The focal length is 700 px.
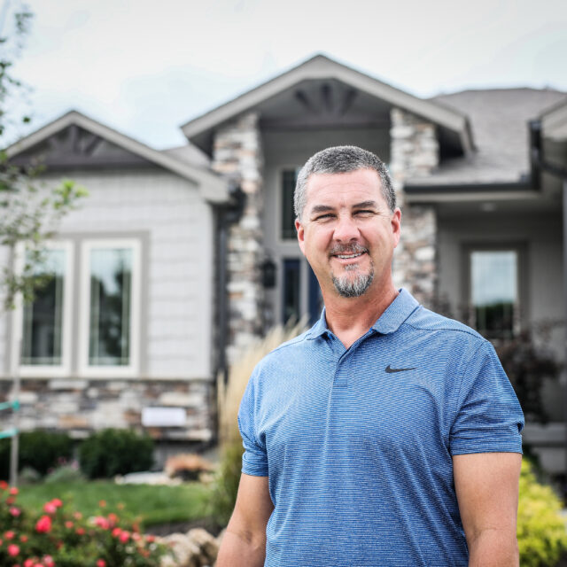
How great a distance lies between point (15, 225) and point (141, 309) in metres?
4.39

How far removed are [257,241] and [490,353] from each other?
7.72m

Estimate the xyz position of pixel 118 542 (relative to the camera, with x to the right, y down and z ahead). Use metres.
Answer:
(-0.88, 1.38, 3.74)

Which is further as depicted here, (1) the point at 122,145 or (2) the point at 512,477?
(1) the point at 122,145

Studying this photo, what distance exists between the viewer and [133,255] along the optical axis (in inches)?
348

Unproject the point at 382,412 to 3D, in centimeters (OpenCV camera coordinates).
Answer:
(21, 27, 146)

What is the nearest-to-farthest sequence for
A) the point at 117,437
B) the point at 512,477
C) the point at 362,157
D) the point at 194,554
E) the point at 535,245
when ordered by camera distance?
the point at 512,477 → the point at 362,157 → the point at 194,554 → the point at 117,437 → the point at 535,245

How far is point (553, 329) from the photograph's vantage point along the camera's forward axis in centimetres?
939

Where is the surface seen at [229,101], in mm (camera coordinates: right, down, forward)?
(-699, -2335, 9016)

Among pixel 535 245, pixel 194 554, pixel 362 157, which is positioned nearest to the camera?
pixel 362 157

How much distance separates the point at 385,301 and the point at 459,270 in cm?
858

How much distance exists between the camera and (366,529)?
1448mm

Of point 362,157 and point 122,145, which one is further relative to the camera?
point 122,145

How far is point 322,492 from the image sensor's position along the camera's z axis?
1503mm

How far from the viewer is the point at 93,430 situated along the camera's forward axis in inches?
338

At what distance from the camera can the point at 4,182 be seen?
402cm

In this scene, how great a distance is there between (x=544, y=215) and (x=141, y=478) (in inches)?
251

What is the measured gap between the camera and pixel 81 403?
8.63 m

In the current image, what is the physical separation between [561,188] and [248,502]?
763cm

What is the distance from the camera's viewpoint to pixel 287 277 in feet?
33.6

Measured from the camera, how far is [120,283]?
883cm

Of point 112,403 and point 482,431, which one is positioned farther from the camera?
point 112,403

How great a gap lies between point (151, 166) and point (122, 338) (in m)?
2.19
